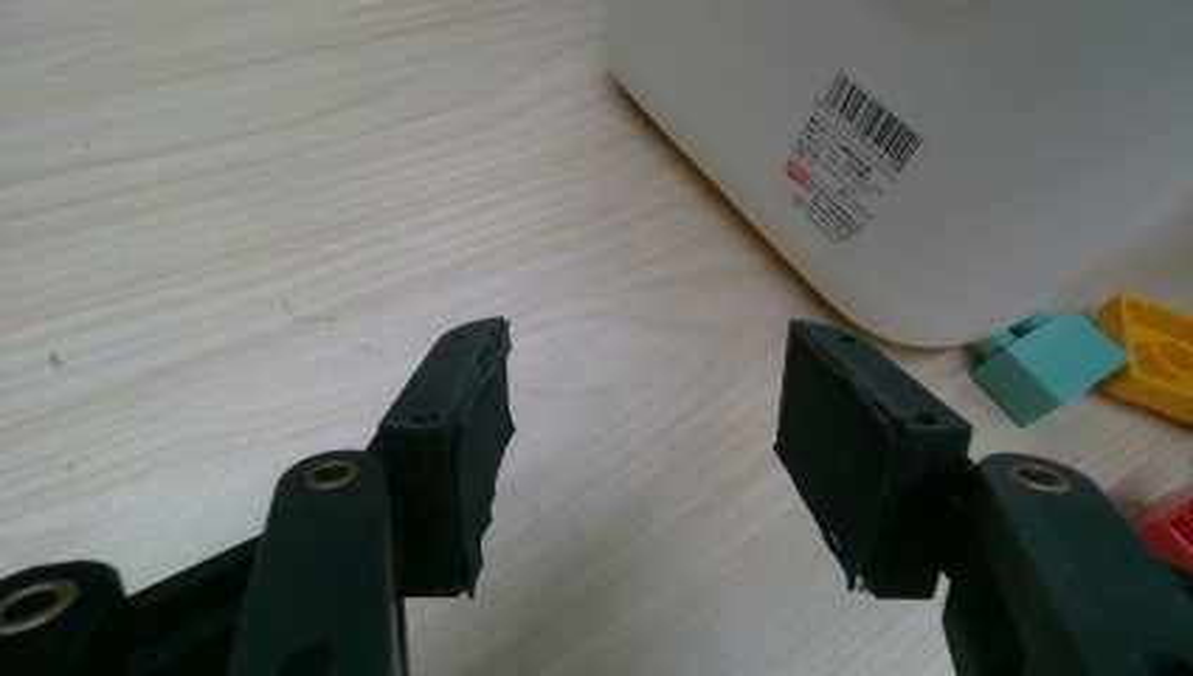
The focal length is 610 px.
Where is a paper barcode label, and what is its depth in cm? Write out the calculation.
Pixel: (859, 142)
Edges: (802, 133), (892, 191)
Size in pixels = √((892 − 802)² + (191 − 133)²) = 107 px
Physical size ≈ 2.6 cm
Distance = focal length × physical size / size in pixels = 610 × 2.6 / 107 = 14.8 cm
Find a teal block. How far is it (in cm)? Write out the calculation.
Pixel: (1053, 356)
Edges: (990, 393), (1096, 329)
Size in pixels = √((1096 − 990)² + (393 − 329)²) = 124 px
Physical size ≈ 3.4 cm
Distance = focal length × physical size / size in pixels = 610 × 3.4 / 124 = 16.7 cm
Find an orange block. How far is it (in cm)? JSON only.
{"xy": [1149, 330], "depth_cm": 18.0}
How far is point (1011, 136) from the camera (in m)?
0.113
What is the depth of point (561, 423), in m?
0.150
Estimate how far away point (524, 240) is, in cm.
18.1
